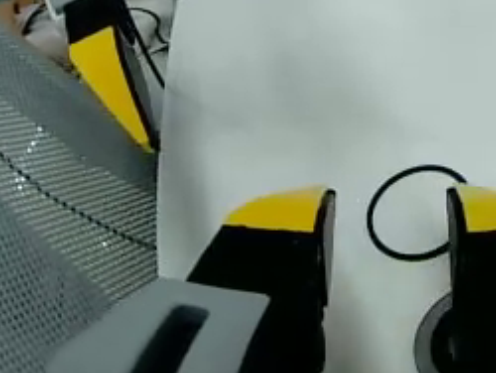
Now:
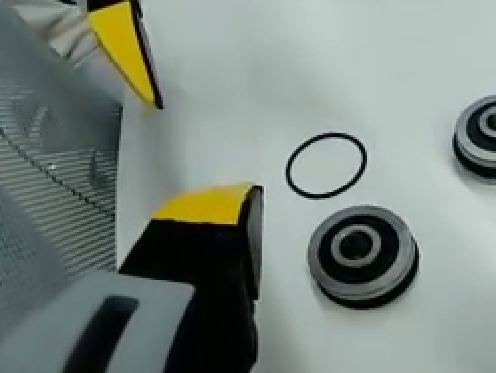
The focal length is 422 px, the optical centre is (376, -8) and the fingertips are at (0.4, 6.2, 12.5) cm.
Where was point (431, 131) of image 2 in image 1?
out of view
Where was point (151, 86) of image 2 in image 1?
[144, 124]
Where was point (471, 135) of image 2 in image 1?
out of view
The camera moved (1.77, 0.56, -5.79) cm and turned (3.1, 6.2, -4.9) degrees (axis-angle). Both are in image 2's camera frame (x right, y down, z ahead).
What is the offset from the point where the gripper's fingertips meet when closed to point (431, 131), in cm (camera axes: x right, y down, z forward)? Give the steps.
Match in image 1: out of view, so can't triangulate
Estimated depth ≈ 20.6 cm
Right of the camera ≈ 2.8 cm
Down from the camera ≈ 7.1 cm
From the fingertips = (right, down, depth) - fingertips = (2.8, 7.1, 20.6) - (0.4, 6.2, 12.5) = (2.4, 0.9, 8.1) cm
If I closed now, would that point be between the fingertips? no
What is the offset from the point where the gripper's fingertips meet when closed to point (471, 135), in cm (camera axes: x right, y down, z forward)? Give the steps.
Match in image 1: out of view, so can't triangulate
Estimated depth ≈ 17.7 cm
Right of the camera ≈ 4.2 cm
Down from the camera ≈ 6.4 cm
From the fingertips = (right, down, depth) - fingertips = (4.2, 6.4, 17.7) - (0.4, 6.2, 12.5) = (3.8, 0.2, 5.2) cm
If I closed now, would that point be between the fingertips? no
